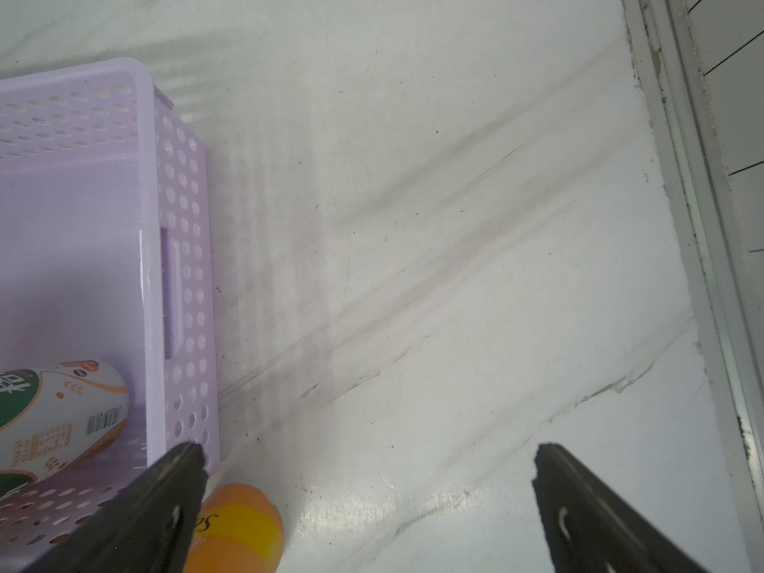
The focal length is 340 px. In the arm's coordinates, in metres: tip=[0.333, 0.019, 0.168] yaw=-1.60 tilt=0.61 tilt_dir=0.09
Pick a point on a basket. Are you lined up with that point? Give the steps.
Basket: at (53, 254)
Going straight down, the gripper lands at: (388, 375)
Offset right in the image ≈ -0.272 m
Offset up in the image ≈ 0.084 m
Image right, in the arm's axes = (cos(yaw), sin(yaw)) = (cos(-1.60), sin(-1.60)) = (-0.029, -1.000)
Image up, in the arm's axes = (-sin(yaw), cos(yaw)) = (1.000, -0.029)
Move = offset right · image right + offset up · image up = -0.272 · (-0.029, -1.000) + 0.084 · (1.000, -0.029) = (0.092, 0.270) m
Goal = tip + move = (0.333, 0.019) + (0.092, 0.270) = (0.425, 0.289) m
Length of the move = √(0.092² + 0.270²) = 0.285 m
Lined up (within 0.02 m)? 0.285 ≥ 0.02, so no
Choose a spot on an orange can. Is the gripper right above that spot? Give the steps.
Orange can: at (237, 542)
Going straight down, the gripper lands at: (388, 375)
Offset right in the image ≈ -0.086 m
Offset up in the image ≈ -0.081 m
Image right, in the arm's axes = (cos(yaw), sin(yaw)) = (cos(-1.60), sin(-1.60)) = (-0.029, -1.000)
Image up, in the arm's axes = (-sin(yaw), cos(yaw)) = (1.000, -0.029)
Move = offset right · image right + offset up · image up = -0.086 · (-0.029, -1.000) + (-0.081) · (1.000, -0.029) = (-0.079, 0.088) m
Goal = tip + move = (0.333, 0.019) + (-0.079, 0.088) = (0.254, 0.107) m
Length of the move = √((-0.079)² + 0.088²) = 0.118 m
Lined up (within 0.02 m)? 0.118 ≥ 0.02, so no
